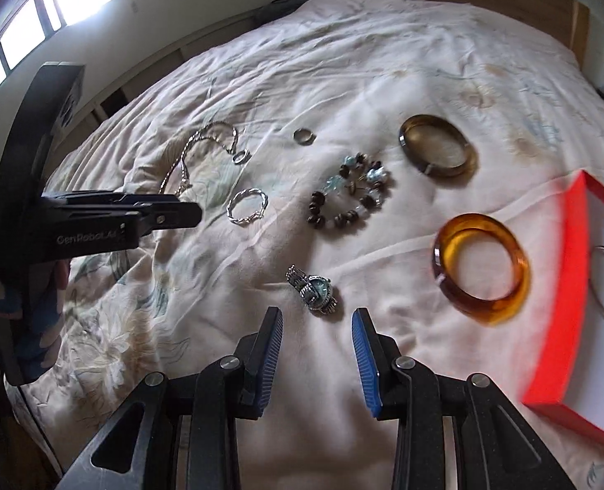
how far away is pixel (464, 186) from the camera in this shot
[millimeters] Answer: It's 184 mm away.
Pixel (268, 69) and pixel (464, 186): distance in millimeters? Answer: 394 mm
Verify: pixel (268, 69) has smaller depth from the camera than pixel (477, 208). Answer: No.
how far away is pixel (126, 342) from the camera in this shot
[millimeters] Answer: That's 148 mm.
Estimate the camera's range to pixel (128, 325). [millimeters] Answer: Looks like 162 mm.
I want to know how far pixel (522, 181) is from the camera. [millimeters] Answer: The depth is 162 mm.
